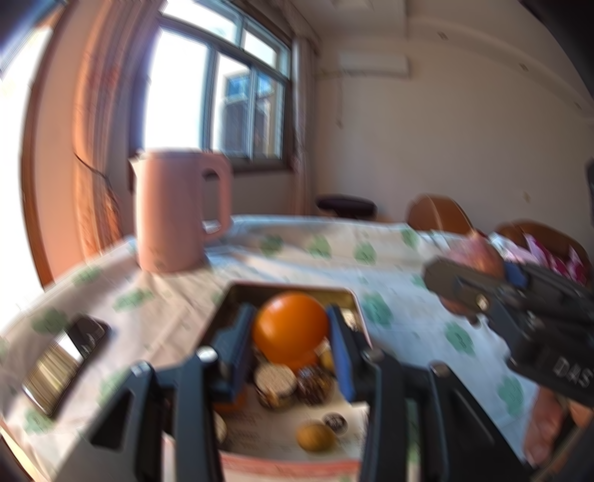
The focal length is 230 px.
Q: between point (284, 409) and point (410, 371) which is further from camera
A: Point (284, 409)
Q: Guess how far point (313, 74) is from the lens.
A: 2.075 m
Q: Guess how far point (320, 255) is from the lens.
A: 0.431 m
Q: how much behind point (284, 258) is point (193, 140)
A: 0.818 m
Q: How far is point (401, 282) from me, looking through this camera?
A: 0.374 m
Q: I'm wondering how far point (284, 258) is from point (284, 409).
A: 0.287 m
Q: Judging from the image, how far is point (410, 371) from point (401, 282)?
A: 0.343 m
